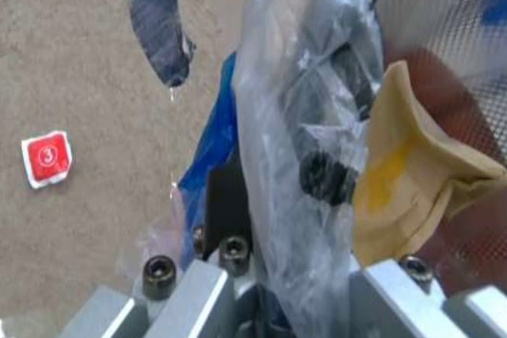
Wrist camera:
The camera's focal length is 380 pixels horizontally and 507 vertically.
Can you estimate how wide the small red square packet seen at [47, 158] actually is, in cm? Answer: 5.0 centimeters.
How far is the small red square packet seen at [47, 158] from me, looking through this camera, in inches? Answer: 16.0 inches.
